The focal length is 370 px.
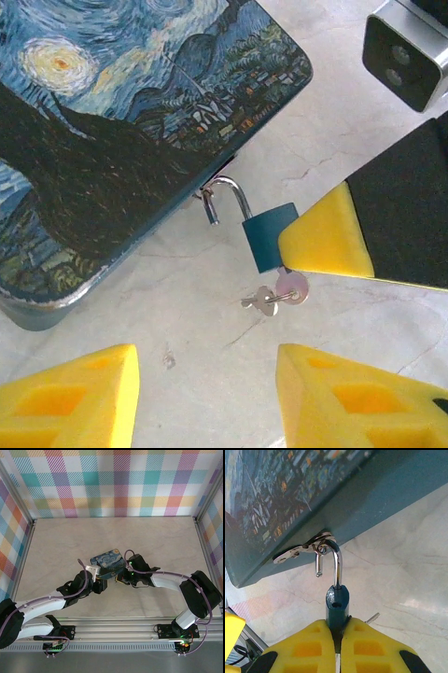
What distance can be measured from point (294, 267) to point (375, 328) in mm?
128

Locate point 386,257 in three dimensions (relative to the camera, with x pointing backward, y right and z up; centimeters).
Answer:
(-12.4, 5.4, -1.1)

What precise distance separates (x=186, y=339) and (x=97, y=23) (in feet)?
0.468

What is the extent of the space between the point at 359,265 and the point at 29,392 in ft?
0.338

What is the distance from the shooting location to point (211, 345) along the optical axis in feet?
0.609

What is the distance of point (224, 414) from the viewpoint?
176 millimetres

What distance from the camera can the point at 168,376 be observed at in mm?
170

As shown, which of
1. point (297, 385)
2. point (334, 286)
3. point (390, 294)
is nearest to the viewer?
point (297, 385)

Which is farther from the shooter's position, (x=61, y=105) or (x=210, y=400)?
(x=210, y=400)

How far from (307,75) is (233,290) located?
0.380 feet

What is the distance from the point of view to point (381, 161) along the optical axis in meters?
0.130

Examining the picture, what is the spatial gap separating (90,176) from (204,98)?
0.057 metres

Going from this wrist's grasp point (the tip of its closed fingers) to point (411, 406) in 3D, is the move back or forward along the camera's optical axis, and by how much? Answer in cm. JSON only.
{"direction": "back", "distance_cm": 2.9}

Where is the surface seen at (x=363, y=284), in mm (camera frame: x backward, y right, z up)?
(-250, 93, -40)

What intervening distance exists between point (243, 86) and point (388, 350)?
19.0 cm

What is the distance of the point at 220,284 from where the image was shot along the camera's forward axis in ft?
0.660

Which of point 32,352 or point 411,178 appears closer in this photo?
point 411,178

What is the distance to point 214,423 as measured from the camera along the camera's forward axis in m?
0.172

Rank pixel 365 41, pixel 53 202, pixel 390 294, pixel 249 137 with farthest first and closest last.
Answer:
pixel 390 294 > pixel 365 41 > pixel 249 137 > pixel 53 202

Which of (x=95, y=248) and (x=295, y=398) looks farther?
(x=95, y=248)

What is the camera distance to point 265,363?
196 millimetres

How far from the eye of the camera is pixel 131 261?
0.598 ft

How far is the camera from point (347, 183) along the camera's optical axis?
0.435 feet

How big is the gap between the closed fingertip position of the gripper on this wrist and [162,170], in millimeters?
64

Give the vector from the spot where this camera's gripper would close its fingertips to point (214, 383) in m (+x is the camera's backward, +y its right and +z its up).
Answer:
(-0.087, -0.001, -0.043)

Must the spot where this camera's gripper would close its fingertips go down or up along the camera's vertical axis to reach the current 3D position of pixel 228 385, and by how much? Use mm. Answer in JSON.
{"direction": "down", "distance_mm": 45}

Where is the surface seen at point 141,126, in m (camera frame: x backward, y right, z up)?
(-0.125, -0.029, 0.034)
